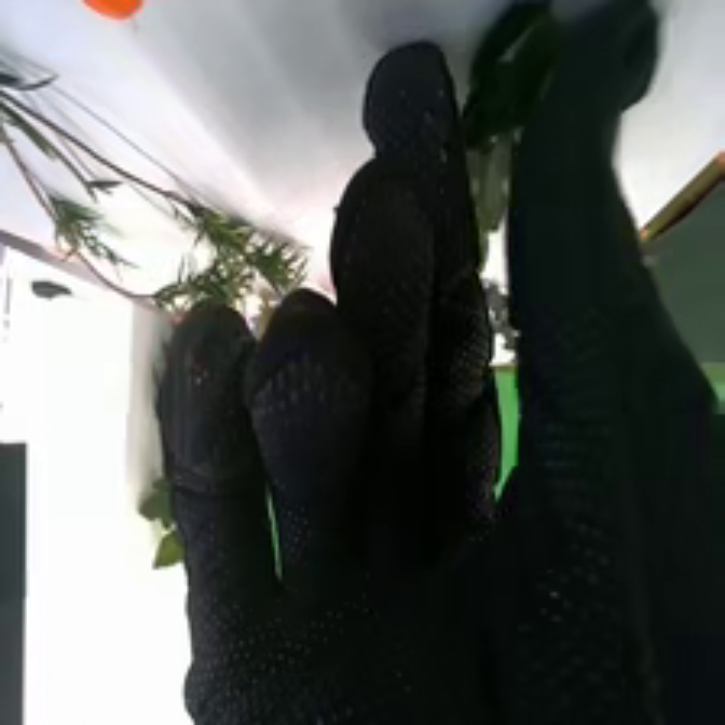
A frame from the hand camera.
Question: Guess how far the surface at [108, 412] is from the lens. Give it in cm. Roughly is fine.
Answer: about 260 centimetres

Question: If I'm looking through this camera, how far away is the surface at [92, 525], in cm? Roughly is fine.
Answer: about 253 centimetres

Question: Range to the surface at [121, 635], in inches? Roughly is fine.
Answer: about 103 inches

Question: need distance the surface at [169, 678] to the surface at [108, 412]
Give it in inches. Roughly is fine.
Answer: about 50 inches

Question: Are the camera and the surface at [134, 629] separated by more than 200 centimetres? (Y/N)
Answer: Y

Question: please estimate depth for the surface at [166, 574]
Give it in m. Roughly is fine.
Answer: about 2.83 metres

